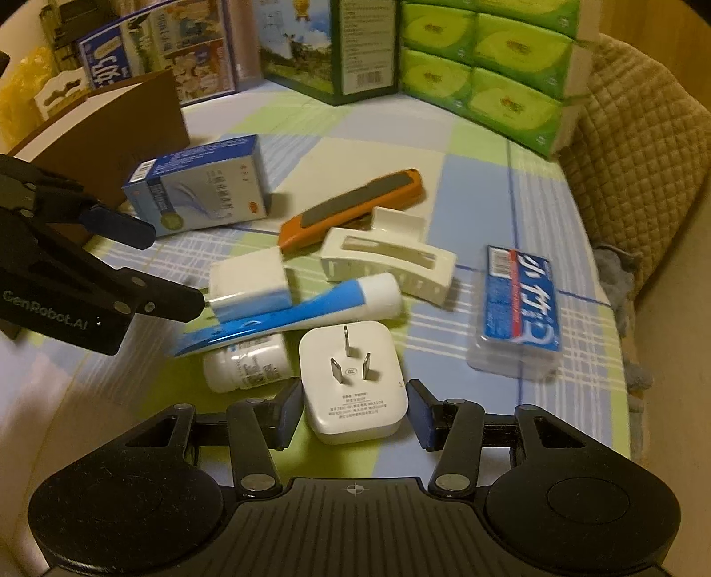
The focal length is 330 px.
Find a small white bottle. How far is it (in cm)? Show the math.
Position in the image: (247, 365)
Edges: (242, 342), (253, 388)
Apparent span = √((253 - 242)² + (388 - 342)²) = 47 px
True span ≈ 2.6 cm
Distance = focal length × true span / apparent span = 330 × 2.6 / 47 = 18.3 cm
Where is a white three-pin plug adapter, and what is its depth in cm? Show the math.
Position in the image: (353, 377)
Edges: (344, 324), (361, 441)
Apparent span = √((361 - 344)² + (441 - 324)²) = 118 px
True span ≈ 5.1 cm
Distance = focal length × true span / apparent span = 330 × 5.1 / 118 = 14.3 cm
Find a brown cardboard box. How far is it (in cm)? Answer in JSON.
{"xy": [111, 132], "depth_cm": 24.8}
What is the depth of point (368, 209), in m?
0.249
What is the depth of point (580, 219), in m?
0.271
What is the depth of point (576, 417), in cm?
16.3
